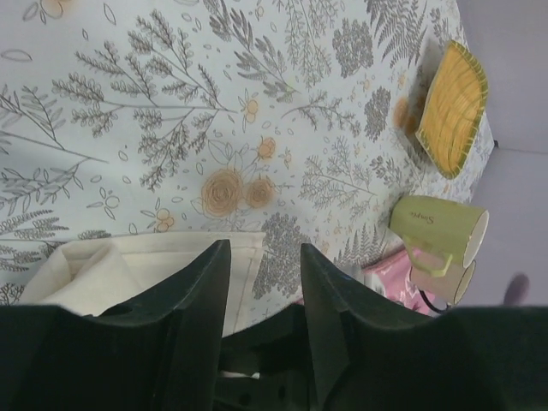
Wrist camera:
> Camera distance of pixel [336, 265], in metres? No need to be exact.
The range from the camera to pixel [336, 265] is 0.43 m.
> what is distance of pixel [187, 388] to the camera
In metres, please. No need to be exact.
The photo places pixel [187, 388] at a depth of 0.08 m.
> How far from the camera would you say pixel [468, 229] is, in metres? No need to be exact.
Pixel [468, 229] has a depth from the camera of 0.42 m.
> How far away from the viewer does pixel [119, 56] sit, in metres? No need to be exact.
Looking through the camera, pixel [119, 56] is about 0.19 m away.
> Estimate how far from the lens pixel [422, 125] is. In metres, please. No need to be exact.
The distance from the camera to pixel [422, 125] comes out to 0.42 m.
